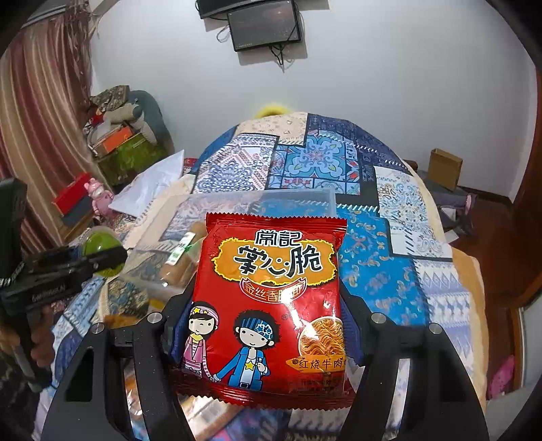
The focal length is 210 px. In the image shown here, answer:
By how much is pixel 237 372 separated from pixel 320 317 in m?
0.041

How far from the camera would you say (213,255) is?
0.344ft

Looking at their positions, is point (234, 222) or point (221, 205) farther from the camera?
point (221, 205)

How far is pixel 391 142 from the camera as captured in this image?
1.089m

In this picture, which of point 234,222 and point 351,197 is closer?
point 234,222

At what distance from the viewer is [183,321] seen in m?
0.076

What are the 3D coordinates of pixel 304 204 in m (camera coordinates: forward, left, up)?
(0.348, -0.065, 0.035)

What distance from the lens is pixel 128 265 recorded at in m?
0.330

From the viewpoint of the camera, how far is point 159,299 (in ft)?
0.763

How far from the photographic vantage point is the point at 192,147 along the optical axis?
154.4 cm

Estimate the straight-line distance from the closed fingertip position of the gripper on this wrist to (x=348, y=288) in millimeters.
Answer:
146

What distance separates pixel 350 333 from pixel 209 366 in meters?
0.058

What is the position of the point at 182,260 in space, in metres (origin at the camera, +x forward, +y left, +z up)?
(0.265, 0.111, -0.046)

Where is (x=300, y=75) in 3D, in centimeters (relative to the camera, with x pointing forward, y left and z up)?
(98.1, -20.5, 87.3)

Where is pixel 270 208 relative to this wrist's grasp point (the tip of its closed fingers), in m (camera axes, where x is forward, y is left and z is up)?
(0.220, -0.008, 0.065)

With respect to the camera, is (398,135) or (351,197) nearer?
(351,197)

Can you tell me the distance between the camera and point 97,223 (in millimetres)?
818

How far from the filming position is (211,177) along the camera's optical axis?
1.529 ft

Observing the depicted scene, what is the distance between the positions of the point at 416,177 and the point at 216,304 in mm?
534

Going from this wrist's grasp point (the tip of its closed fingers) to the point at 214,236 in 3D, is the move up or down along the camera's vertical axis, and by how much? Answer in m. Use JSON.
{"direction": "up", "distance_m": 0.030}

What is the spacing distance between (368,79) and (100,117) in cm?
203.8

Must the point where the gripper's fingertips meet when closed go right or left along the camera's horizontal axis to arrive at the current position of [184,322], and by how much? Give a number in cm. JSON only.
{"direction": "left", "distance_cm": 3.5}

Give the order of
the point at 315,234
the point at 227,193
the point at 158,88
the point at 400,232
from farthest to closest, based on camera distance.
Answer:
the point at 158,88 > the point at 227,193 > the point at 400,232 > the point at 315,234

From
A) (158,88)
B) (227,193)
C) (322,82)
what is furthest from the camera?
(158,88)

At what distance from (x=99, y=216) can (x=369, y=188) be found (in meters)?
1.191

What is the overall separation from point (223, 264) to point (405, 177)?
461 millimetres

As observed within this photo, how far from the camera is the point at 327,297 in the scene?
0.282 feet
